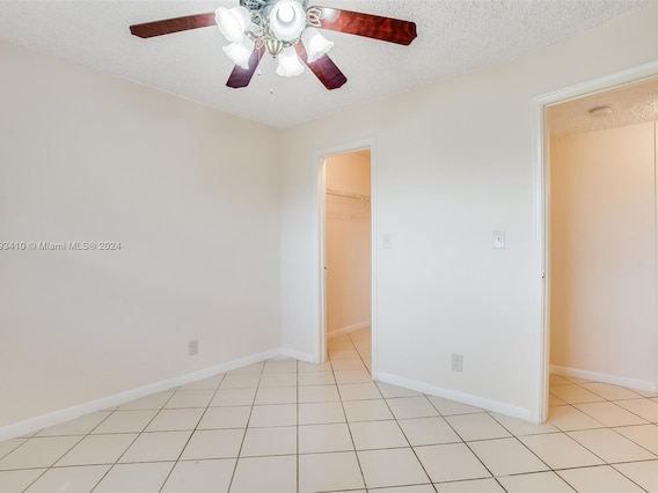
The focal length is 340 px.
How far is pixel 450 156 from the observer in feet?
7.99

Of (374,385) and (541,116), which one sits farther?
(374,385)

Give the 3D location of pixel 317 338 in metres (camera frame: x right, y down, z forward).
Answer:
(-0.10, 0.89, 3.27)

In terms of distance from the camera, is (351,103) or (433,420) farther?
(351,103)

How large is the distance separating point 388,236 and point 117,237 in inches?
79.6

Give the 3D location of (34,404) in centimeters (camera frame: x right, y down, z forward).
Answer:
(-179, 97, 215)

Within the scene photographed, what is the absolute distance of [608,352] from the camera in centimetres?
273

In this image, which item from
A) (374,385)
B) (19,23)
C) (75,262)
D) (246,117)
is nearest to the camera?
(19,23)

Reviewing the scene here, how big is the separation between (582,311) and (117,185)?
3.90 meters

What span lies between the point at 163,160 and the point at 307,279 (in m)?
1.61

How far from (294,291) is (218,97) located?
1.88 metres

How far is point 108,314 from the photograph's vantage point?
2441 millimetres

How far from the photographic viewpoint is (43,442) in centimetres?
202

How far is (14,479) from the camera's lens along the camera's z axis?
1700 mm

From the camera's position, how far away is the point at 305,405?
2406 millimetres

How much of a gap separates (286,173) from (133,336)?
1991mm

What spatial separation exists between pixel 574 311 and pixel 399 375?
1.70 metres

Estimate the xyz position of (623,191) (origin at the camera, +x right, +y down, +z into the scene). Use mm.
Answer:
(2435, -453, 2693)

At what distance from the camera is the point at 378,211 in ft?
9.25

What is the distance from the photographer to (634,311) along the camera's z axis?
264 cm

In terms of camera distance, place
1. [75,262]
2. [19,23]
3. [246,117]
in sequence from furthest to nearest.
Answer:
[246,117] > [75,262] > [19,23]

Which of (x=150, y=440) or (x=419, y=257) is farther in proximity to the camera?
(x=419, y=257)

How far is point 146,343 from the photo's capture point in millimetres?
2634
